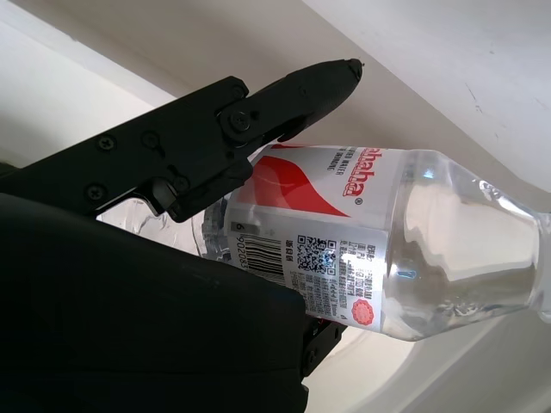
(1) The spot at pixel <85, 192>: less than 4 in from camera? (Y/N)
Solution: Y
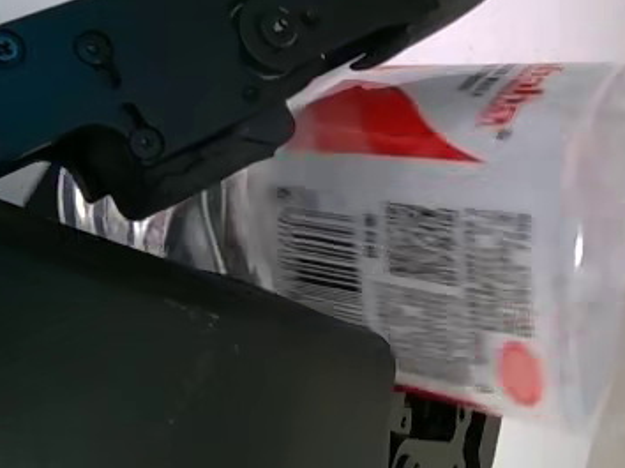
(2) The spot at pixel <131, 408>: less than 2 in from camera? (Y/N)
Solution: N
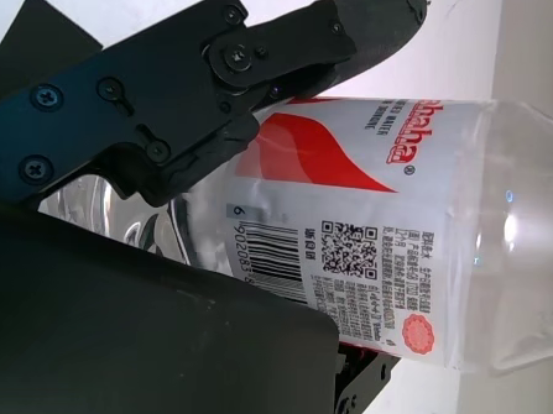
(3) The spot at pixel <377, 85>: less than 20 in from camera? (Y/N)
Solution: Y
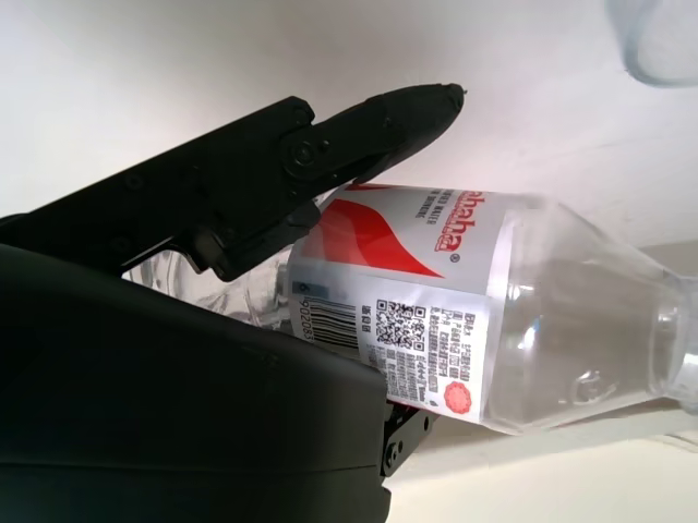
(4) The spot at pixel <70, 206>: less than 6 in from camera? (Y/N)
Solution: Y
